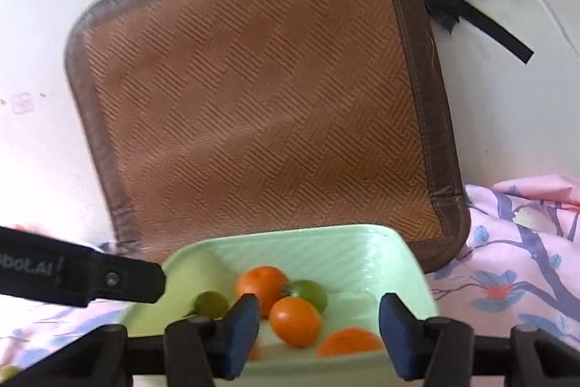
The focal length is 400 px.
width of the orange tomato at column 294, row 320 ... 3 cm
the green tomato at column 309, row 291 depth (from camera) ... 26 cm
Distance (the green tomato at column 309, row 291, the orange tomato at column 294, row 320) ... 3 cm
